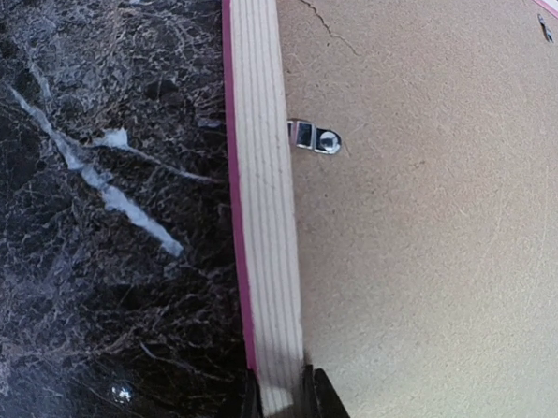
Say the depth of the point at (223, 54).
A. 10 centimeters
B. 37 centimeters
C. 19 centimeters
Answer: A
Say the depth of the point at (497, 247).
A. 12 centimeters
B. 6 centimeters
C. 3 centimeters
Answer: A
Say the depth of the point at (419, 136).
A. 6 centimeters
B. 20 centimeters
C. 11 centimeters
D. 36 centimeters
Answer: C
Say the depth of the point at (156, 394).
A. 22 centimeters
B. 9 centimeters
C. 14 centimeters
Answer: B
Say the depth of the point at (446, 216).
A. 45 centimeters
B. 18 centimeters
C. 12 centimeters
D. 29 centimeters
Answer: C
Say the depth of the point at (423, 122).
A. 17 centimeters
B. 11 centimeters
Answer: B
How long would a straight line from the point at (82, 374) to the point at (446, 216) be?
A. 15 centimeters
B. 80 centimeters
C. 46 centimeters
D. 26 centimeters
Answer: A
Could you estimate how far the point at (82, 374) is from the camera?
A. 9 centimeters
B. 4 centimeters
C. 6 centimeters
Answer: A
